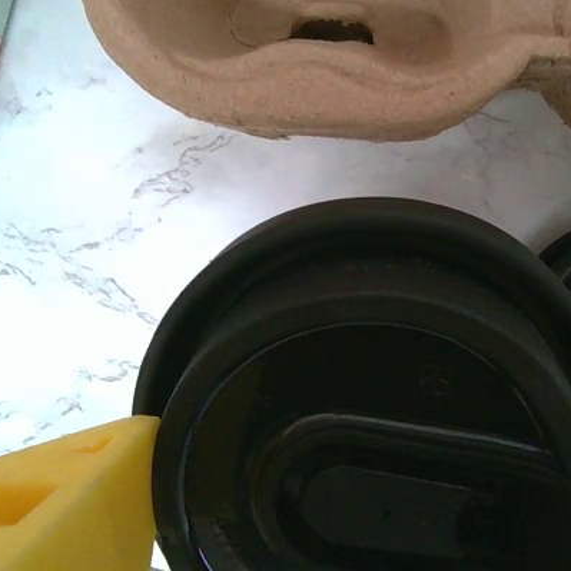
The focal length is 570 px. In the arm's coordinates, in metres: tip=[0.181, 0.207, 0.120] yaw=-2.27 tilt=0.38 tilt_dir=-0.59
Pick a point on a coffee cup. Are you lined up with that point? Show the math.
Coffee cup: pixel (368, 358)
Going straight down, the gripper lands at: (370, 446)
Gap right in the image ~ -0.001 m
Gap up in the image ~ 0.018 m
Image right, in the arm's axes = (cos(yaw), sin(yaw)) = (cos(-2.27), sin(-2.27)) = (-0.644, -0.765)
Image up, in the arm's axes = (-sin(yaw), cos(yaw)) = (0.765, -0.644)
Move = gap right * image right + gap up * image up = -0.001 * (-0.644, -0.765) + 0.018 * (0.765, -0.644) = (0.014, -0.011) m
New position = tip + move = (0.181, 0.207) + (0.014, -0.011) = (0.195, 0.196) m
Length of the move = sqrt(0.014**2 + (-0.011)**2) = 0.018 m
Lined up (within 0.02 m)? 0.018 < 0.02, so yes
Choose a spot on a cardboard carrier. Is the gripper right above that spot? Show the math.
Cardboard carrier: pixel (384, 40)
Going straight down, the gripper lands at: (370, 446)
Gap right in the image ~ 0.000 m
Gap up in the image ~ 0.084 m
Image right, in the arm's axes = (cos(yaw), sin(yaw)) = (cos(-2.27), sin(-2.27)) = (-0.644, -0.765)
Image up, in the arm's axes = (-sin(yaw), cos(yaw)) = (0.765, -0.644)
Move = gap right * image right + gap up * image up = 0.000 * (-0.644, -0.765) + 0.084 * (0.765, -0.644) = (0.064, -0.054) m
New position = tip + move = (0.181, 0.207) + (0.064, -0.054) = (0.245, 0.153) m
Length of the move = sqrt(0.064**2 + (-0.054)**2) = 0.084 m
Lined up (within 0.02 m)? 0.084 >= 0.02, so no
